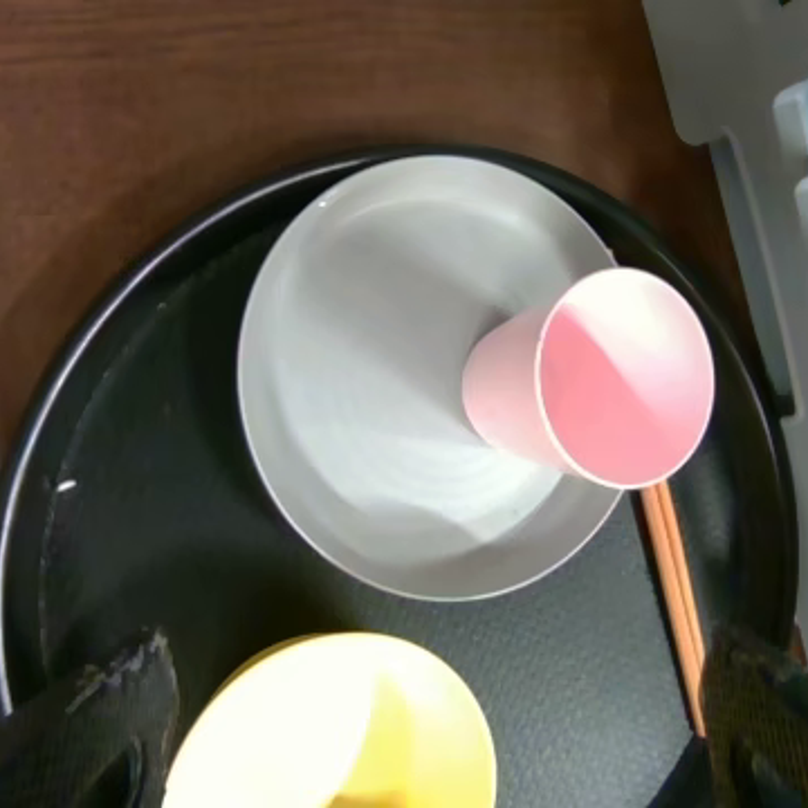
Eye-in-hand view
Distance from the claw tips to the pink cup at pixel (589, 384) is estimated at 18.0 centimeters.
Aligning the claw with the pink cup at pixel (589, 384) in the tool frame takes 5.2 centimeters to the right and 3.7 centimeters down.
